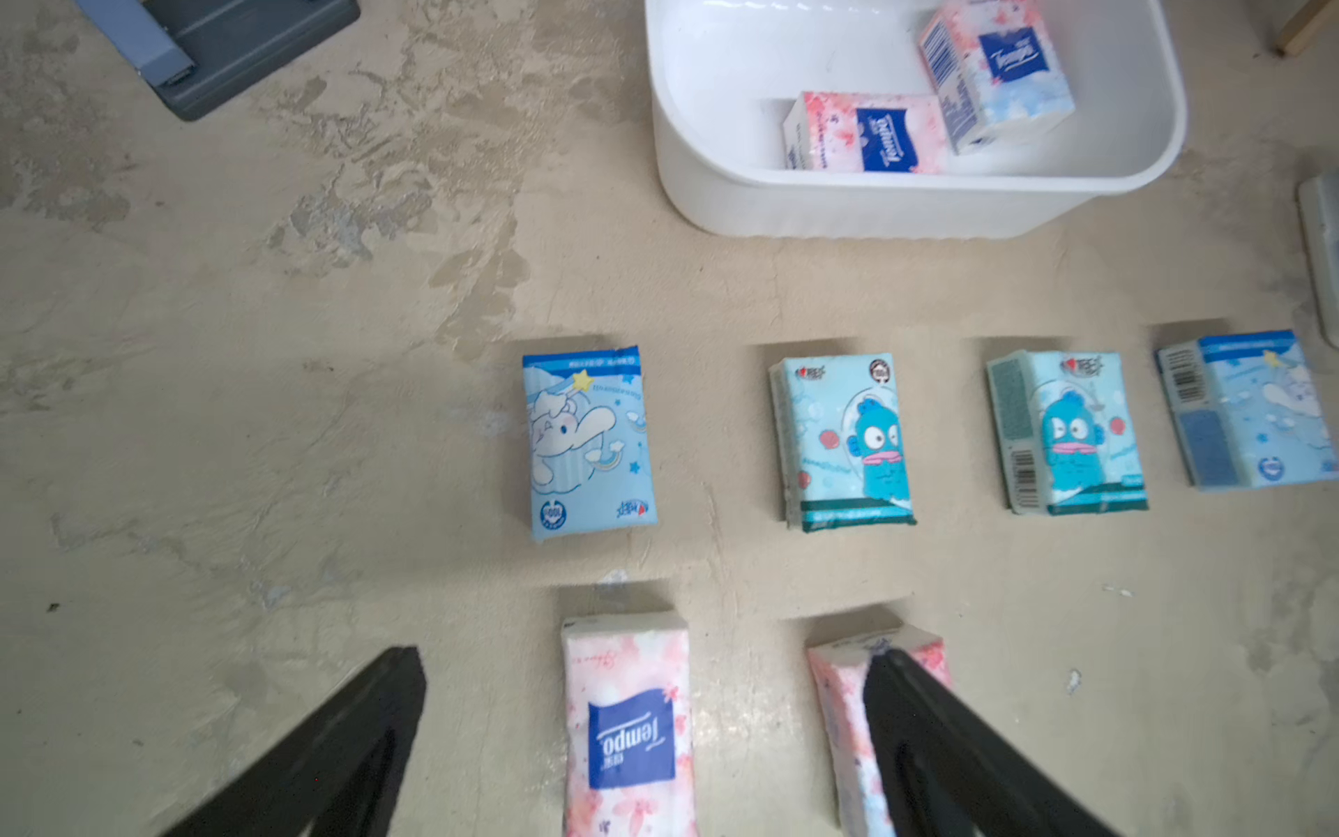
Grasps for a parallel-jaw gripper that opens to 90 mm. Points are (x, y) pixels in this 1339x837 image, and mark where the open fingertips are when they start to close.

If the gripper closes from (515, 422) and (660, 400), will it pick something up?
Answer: Yes

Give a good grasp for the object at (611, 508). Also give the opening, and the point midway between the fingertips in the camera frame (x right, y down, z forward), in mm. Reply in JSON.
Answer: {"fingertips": [[508, 452], [667, 434]], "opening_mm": 71, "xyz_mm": [-26, 16, 213]}

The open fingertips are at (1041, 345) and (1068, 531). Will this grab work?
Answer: Yes

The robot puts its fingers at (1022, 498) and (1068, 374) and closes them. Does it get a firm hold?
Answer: No

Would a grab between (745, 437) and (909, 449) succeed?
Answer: Yes

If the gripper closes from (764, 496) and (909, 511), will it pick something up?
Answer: Yes

